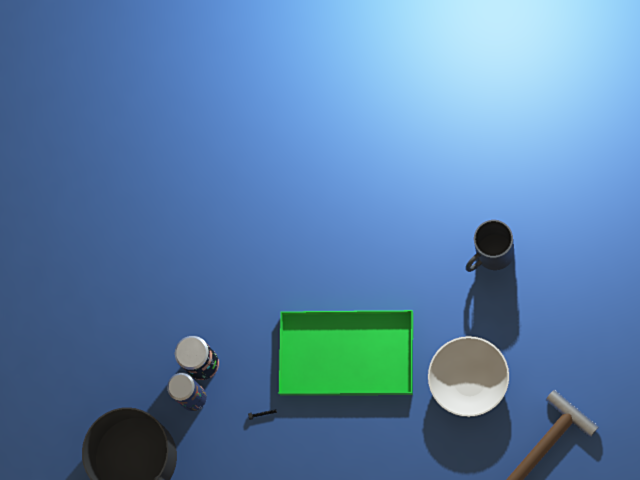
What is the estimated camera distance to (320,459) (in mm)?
3605

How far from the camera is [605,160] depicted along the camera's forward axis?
3.683 m

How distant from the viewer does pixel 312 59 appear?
381.6 cm

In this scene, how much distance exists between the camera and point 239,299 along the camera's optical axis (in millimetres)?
3707

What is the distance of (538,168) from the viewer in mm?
3697

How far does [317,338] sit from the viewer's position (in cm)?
366.3

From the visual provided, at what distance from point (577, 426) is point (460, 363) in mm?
257

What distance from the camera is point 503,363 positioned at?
3.566 m

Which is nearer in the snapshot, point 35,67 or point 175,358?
point 175,358

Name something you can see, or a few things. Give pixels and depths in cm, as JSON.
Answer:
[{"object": "bowl", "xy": [468, 376], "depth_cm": 360.5}]

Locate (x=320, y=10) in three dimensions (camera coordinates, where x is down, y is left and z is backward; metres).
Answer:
(-0.475, -0.001, -3.841)

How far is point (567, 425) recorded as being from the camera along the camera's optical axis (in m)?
3.539

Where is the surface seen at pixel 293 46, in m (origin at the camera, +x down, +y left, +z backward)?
(-0.399, 0.055, -3.828)

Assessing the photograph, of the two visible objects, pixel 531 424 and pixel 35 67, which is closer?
pixel 531 424

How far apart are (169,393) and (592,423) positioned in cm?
80.8

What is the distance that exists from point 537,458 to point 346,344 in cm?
43.6

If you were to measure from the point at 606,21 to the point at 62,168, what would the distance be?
3.776ft
